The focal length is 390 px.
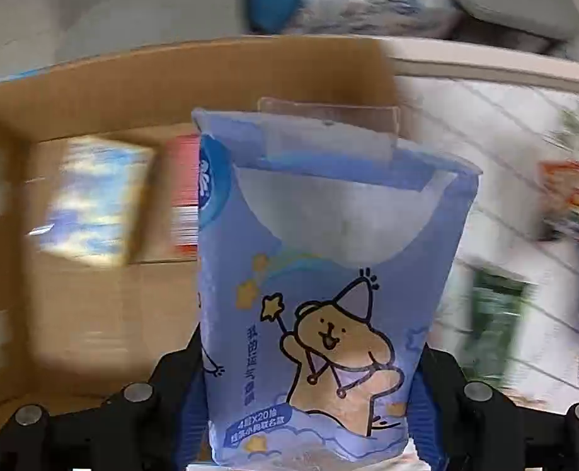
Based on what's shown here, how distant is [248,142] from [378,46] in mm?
197

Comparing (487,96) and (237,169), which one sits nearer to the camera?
(237,169)

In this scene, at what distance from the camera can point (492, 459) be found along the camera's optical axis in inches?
2.13

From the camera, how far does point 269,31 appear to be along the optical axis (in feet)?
2.63

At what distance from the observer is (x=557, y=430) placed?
0.06 m

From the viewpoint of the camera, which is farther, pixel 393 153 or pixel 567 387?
pixel 567 387

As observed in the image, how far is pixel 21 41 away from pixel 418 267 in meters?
1.57

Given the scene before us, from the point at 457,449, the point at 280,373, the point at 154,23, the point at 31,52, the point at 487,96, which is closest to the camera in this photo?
the point at 457,449

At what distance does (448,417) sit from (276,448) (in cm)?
4.8

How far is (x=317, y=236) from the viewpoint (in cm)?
7.7

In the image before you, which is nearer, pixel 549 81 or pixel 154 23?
pixel 549 81

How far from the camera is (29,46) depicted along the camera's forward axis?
1.04m

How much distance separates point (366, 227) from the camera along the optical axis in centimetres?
7.6

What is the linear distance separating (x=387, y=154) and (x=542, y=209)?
0.36 meters

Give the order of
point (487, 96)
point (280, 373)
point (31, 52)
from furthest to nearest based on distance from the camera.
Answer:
point (31, 52) > point (487, 96) > point (280, 373)

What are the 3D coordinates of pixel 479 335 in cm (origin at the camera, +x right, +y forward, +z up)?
(15.8, 28.9, -8.6)

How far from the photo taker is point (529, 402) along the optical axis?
0.32m

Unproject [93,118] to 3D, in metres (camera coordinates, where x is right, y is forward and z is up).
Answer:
(-0.166, 0.286, 0.096)

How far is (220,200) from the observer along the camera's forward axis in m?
0.07

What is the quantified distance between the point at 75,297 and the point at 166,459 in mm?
286

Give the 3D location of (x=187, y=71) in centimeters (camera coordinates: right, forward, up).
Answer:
(-7.1, 24.3, 11.2)

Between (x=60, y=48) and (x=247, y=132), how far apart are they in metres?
0.79

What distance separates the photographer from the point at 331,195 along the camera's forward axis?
0.07 meters
